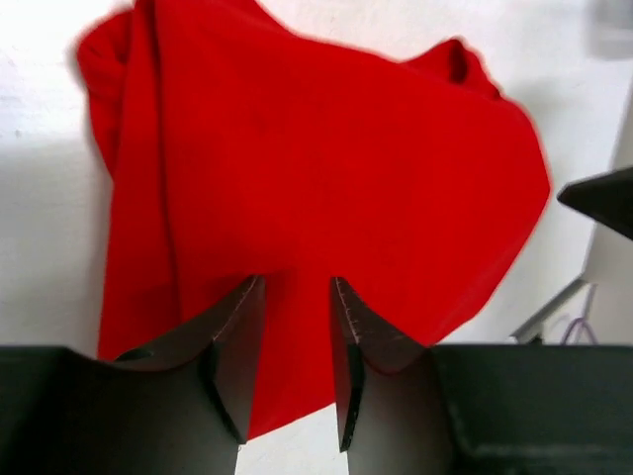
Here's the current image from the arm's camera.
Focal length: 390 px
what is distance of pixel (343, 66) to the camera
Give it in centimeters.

16.6

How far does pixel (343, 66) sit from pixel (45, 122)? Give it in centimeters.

11.5

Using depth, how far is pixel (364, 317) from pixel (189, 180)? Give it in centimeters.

8.5

